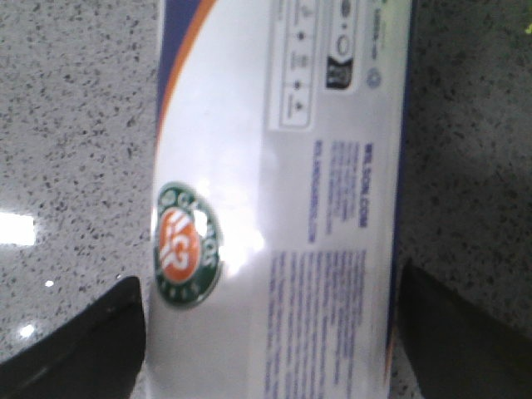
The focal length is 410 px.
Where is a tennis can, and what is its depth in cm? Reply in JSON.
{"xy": [278, 200], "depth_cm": 9.0}
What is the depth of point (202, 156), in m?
0.09
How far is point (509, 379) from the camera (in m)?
0.07
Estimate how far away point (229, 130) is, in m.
0.09
